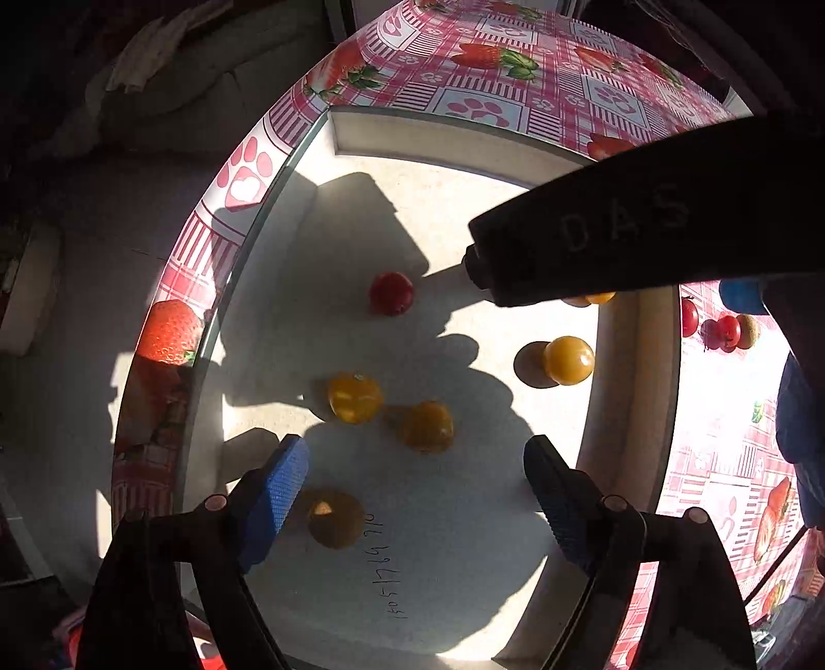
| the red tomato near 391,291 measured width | 0.020 metres. |
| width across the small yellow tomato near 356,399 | 0.022 metres. |
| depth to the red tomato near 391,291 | 0.137 metres. |
